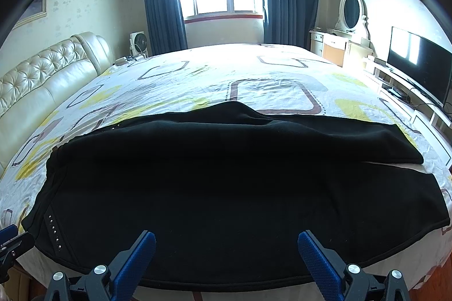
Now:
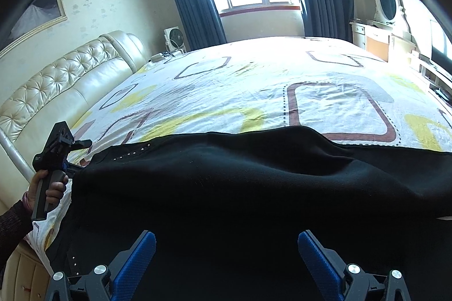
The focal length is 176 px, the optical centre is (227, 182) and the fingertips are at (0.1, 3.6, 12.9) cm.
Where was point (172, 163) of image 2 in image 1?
[141, 126]
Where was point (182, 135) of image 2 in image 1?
[145, 116]
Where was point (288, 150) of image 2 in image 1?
[222, 116]
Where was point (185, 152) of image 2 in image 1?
[148, 121]
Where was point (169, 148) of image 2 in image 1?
[135, 123]
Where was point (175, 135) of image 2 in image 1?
[139, 117]
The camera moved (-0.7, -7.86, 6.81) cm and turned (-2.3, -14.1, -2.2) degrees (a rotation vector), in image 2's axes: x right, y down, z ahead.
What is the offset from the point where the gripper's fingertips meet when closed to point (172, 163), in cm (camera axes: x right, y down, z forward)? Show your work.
In image 1: (141, 126)
Lens distortion: too large to triangulate
Estimated depth: about 19.2 cm
Right of the camera: about -6.2 cm
Down from the camera: about -2.2 cm
Offset = (right, down, depth) - fingertips = (-6.2, -2.2, 19.2) - (0.1, 3.6, 12.9) = (-6.3, -5.8, 6.3) cm
Would the fingertips close on that exact spot? no
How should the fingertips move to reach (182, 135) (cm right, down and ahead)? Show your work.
In image 1: (145, 116)
Lens distortion: too large to triangulate
Estimated depth: about 27.7 cm
Right of the camera: about -7.4 cm
Down from the camera: about -7.7 cm
Offset = (right, down, depth) - fingertips = (-7.4, -7.7, 27.7) - (0.1, 3.6, 12.9) = (-7.5, -11.3, 14.8) cm
Would the fingertips close on that exact spot? no
